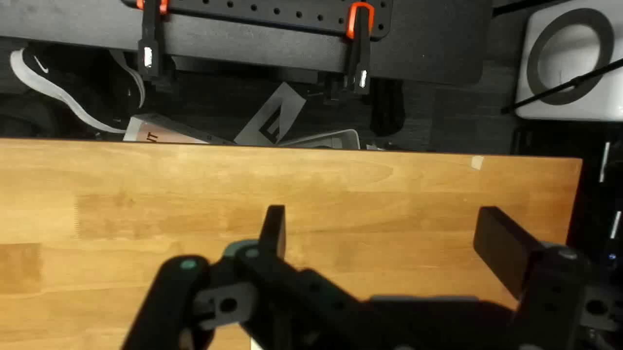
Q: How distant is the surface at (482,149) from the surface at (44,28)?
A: Approximately 1.913 metres.
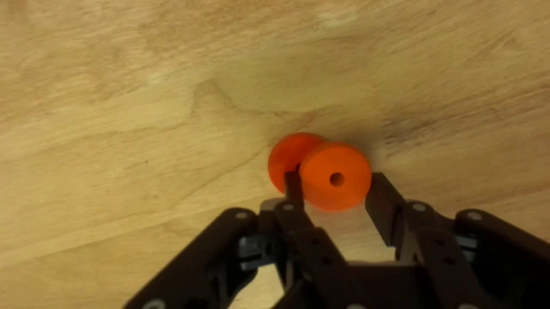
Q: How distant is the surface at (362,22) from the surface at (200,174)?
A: Approximately 0.118 metres.
